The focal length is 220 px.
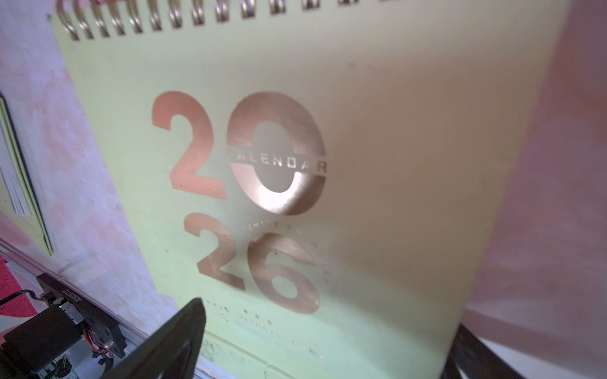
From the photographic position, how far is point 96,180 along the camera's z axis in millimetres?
181

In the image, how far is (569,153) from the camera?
60mm

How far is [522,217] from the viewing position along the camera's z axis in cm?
7.0

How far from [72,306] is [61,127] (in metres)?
0.271

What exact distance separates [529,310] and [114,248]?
296 mm

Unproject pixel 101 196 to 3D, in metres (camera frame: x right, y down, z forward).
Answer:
(-0.166, 0.005, 0.187)

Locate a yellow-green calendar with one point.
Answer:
(385, 131)

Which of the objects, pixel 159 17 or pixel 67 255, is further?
pixel 67 255

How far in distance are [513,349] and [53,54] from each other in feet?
0.912

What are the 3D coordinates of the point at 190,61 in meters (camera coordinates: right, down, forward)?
(-0.036, -0.038, 0.071)

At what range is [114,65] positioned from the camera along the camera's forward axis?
87 mm

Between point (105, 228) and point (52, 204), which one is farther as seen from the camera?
point (52, 204)

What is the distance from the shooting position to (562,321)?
76mm

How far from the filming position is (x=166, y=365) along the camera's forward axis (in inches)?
3.02

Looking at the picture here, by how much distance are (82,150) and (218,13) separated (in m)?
0.184

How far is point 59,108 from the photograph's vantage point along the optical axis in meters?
0.164

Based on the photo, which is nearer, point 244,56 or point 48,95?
point 244,56

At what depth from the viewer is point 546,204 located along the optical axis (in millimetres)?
66
